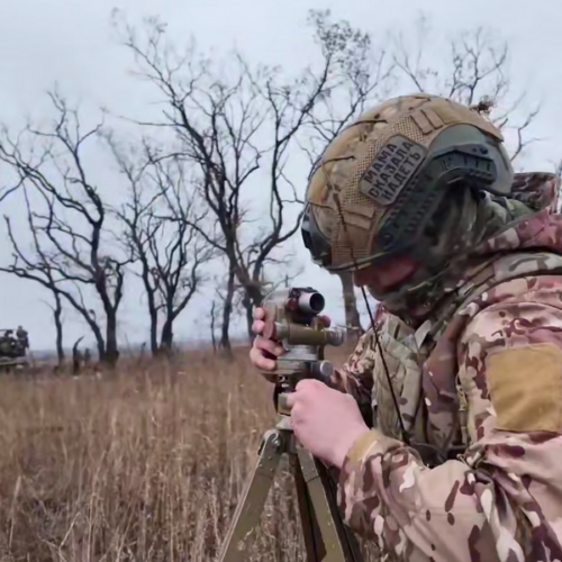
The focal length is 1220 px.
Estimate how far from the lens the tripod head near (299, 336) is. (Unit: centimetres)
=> approx. 164.9 cm
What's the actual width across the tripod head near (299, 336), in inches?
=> approx. 4.3 in
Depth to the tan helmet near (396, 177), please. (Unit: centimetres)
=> approx. 152.8 cm
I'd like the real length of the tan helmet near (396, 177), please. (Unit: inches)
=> approx. 10.9 in
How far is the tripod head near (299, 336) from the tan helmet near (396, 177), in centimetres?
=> approx. 26.6 cm
